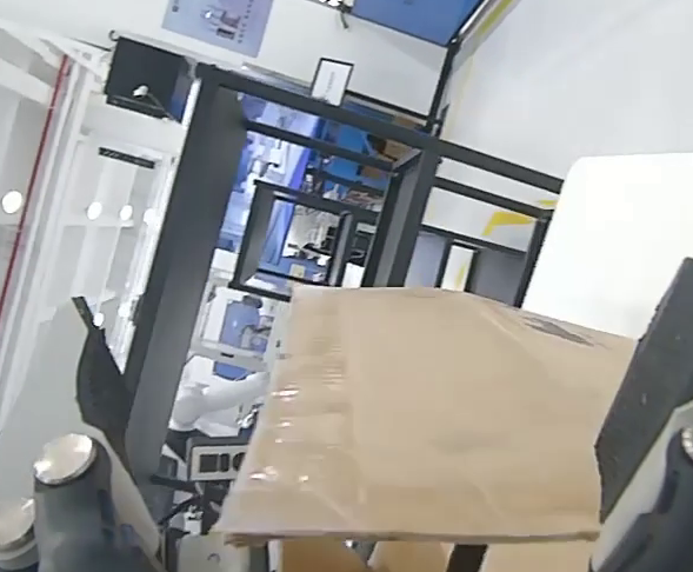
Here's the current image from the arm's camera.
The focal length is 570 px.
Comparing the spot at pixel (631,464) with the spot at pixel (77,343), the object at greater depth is the spot at pixel (77,343).
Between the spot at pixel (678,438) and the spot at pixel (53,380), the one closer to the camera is the spot at pixel (678,438).
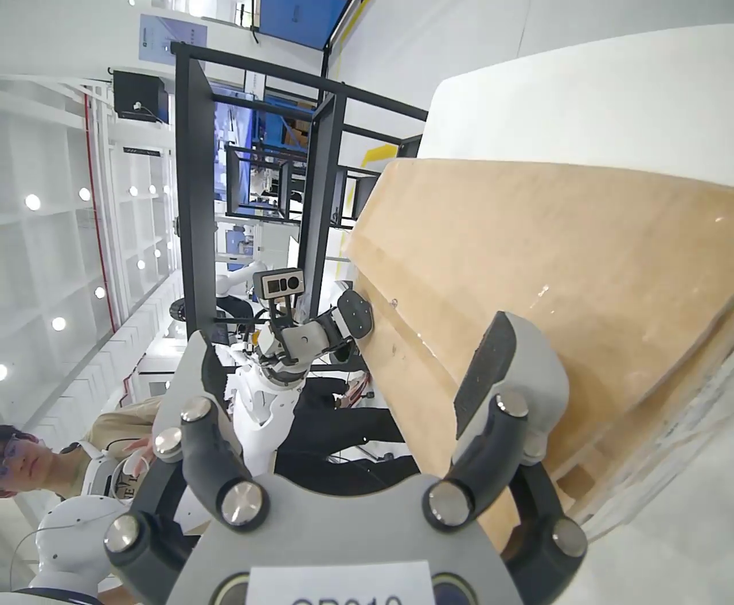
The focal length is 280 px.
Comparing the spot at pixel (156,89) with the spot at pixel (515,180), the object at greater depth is the spot at pixel (156,89).
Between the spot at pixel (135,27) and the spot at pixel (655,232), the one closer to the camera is the spot at pixel (655,232).
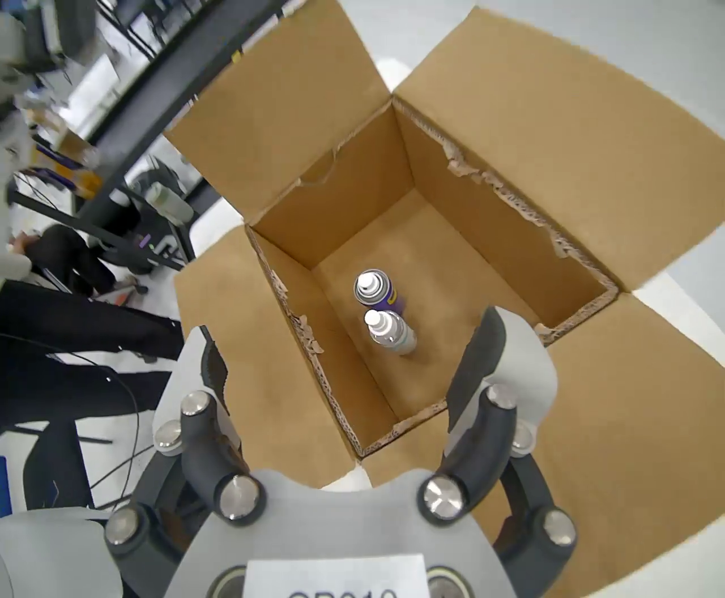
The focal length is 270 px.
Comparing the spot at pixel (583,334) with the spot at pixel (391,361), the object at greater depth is the spot at pixel (391,361).
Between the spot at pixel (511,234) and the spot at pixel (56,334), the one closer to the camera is the spot at pixel (511,234).
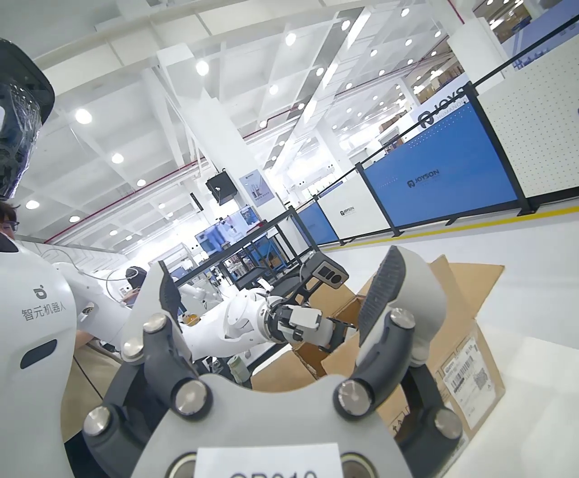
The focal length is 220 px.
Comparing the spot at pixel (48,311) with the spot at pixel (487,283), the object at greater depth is the spot at pixel (487,283).
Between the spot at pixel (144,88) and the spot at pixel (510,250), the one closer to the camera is the spot at pixel (510,250).
